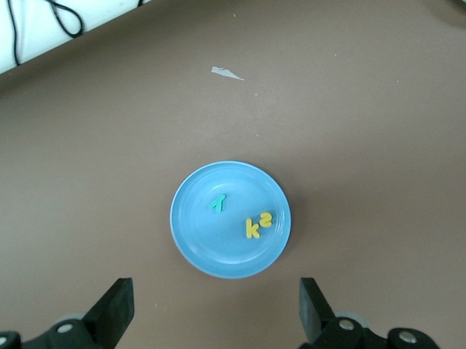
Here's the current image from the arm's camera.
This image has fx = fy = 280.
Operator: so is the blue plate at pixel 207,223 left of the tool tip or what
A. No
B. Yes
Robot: B.
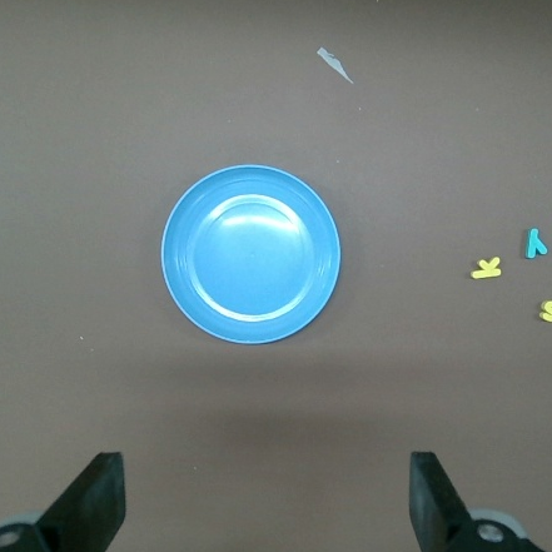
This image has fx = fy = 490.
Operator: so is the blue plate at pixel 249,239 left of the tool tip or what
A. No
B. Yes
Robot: B.
